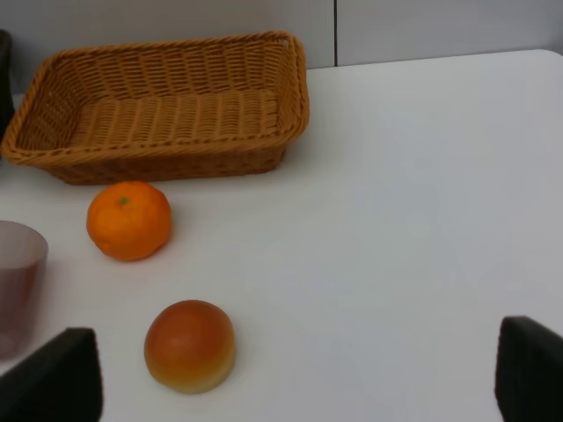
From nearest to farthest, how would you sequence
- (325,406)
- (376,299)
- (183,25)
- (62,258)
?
(325,406) → (376,299) → (62,258) → (183,25)

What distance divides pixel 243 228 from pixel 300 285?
83 mm

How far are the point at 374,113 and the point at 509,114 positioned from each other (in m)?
0.137

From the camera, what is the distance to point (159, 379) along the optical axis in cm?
36.8

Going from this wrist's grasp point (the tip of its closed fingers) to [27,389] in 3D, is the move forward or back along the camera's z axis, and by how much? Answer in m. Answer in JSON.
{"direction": "back", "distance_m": 0.029}

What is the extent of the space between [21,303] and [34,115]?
0.648 ft

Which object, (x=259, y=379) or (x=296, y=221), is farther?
(x=296, y=221)

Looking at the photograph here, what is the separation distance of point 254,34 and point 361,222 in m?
0.243

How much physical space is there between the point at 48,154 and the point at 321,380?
0.985ft

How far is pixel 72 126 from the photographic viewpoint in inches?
22.72

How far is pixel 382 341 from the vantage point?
39.2cm

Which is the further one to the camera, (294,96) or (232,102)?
(232,102)

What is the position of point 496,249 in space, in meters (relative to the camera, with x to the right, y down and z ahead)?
(0.178, 0.028, 0.438)

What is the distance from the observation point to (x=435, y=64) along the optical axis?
62.0 centimetres

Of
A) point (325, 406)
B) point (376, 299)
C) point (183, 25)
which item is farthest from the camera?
point (183, 25)

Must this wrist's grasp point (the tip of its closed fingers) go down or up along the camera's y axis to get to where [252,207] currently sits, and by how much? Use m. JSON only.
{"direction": "up", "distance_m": 0.038}

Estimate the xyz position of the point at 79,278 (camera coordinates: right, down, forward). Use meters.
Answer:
(-0.172, 0.055, 0.459)

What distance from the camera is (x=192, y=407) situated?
373mm

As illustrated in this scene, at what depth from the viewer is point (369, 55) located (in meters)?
0.623

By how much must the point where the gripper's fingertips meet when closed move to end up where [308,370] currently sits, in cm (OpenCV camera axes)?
(1.6, 8.2, 26.3)

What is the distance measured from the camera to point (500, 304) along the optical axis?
0.404 meters

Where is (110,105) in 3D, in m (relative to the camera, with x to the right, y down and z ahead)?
(-0.190, -0.122, 0.600)

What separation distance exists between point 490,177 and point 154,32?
38.3cm

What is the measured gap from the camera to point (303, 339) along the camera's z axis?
1.311 ft

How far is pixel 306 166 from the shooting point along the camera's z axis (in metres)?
0.527

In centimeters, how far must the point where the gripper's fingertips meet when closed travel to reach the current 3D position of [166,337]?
26.0

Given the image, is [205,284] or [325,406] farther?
[205,284]
